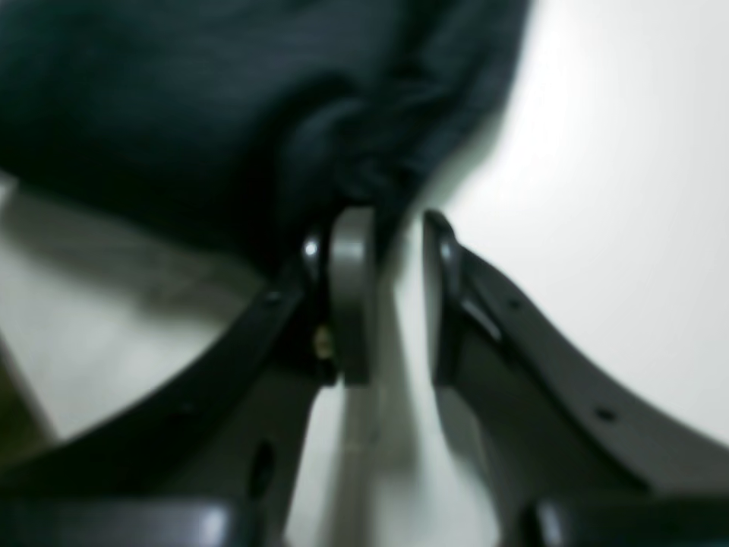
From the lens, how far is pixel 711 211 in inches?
4.41

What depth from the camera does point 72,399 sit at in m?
0.162

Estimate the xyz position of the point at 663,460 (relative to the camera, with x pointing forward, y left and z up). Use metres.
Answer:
(0.046, -0.035, -0.022)

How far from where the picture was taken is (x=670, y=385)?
0.344ft

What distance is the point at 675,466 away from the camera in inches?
1.78

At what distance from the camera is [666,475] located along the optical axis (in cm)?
4.4

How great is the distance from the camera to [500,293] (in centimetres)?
8.1

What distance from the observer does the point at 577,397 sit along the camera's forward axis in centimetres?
5.7

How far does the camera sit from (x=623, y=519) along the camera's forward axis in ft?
0.118

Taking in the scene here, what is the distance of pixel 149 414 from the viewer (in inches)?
2.30
